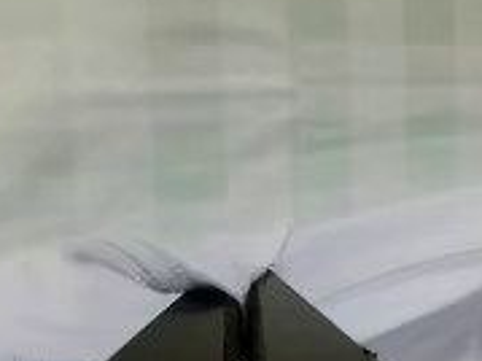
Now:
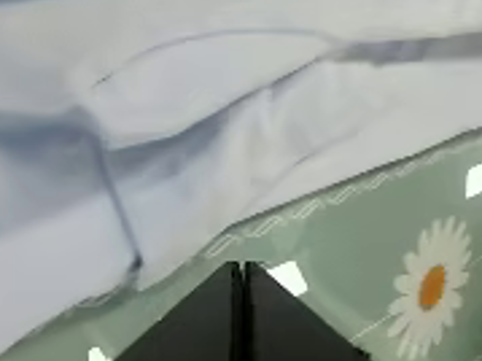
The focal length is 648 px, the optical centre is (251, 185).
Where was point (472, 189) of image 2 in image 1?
out of view
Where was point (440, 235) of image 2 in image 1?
out of view
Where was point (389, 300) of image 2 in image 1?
out of view
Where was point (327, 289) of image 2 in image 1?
out of view
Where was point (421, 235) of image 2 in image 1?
out of view
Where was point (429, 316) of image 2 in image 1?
out of view
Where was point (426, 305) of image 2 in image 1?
out of view
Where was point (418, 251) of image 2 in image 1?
out of view
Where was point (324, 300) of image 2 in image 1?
out of view
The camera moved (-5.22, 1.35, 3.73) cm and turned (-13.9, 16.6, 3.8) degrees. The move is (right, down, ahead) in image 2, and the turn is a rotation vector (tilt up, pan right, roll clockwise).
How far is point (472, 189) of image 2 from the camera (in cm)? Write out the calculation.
Same point in image 1: out of view, so can't triangulate
Depth by eye ≈ 52.8 cm
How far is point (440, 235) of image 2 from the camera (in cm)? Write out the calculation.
Same point in image 1: out of view, so can't triangulate
Depth by eye ≈ 51.1 cm
